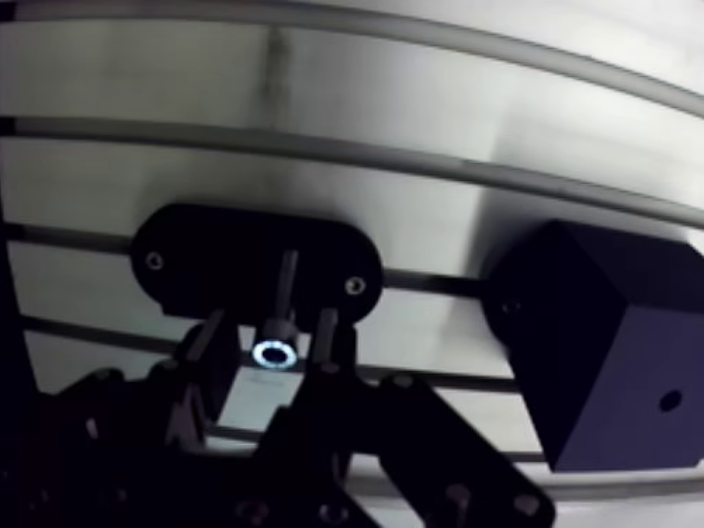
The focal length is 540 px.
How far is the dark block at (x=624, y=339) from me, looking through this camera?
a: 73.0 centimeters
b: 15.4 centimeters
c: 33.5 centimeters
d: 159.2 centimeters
b

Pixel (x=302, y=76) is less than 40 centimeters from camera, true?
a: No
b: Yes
b

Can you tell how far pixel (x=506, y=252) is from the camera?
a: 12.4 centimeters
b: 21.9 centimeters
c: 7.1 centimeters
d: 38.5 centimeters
b

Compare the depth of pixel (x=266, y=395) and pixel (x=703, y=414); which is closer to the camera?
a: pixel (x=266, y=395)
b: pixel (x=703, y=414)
b

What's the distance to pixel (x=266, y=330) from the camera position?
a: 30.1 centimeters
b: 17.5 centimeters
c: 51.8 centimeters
b

